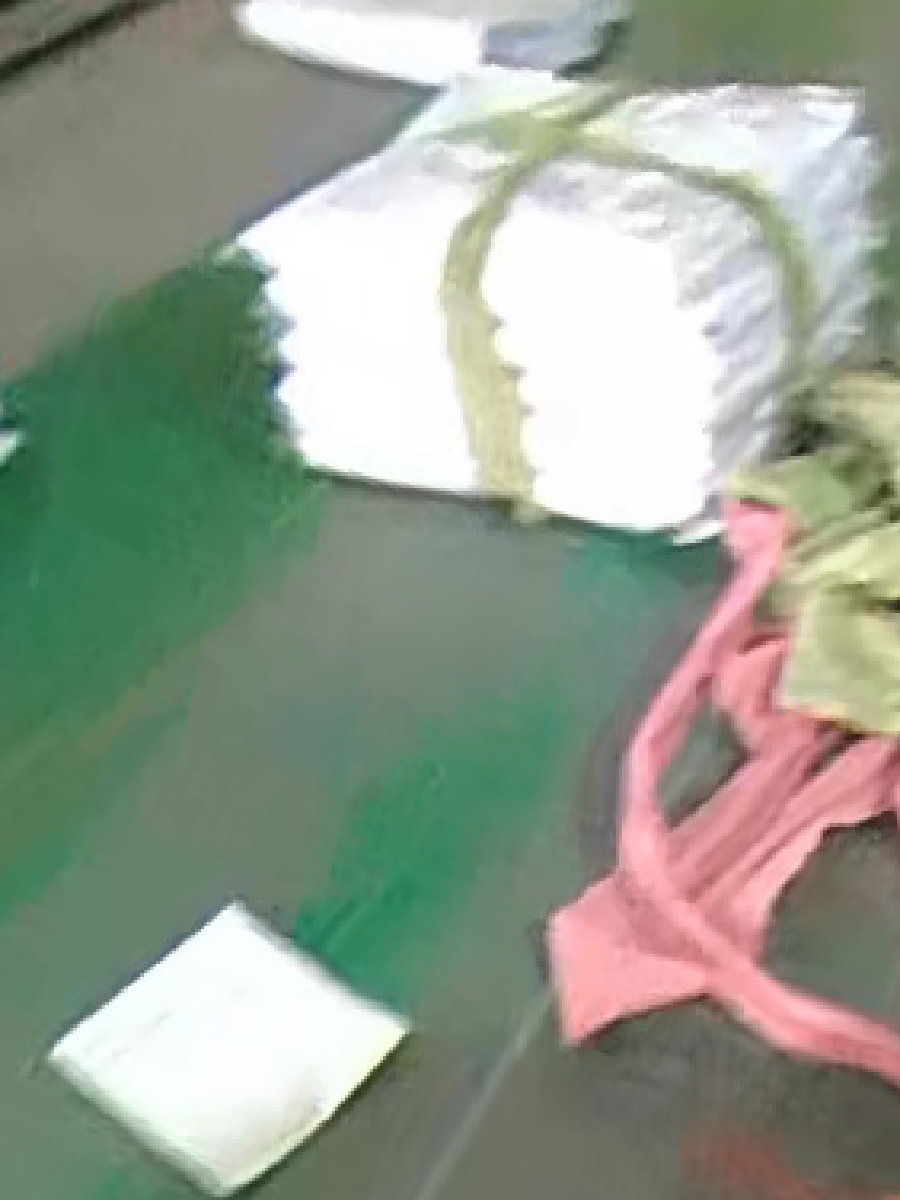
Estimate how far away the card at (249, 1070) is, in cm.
65.6
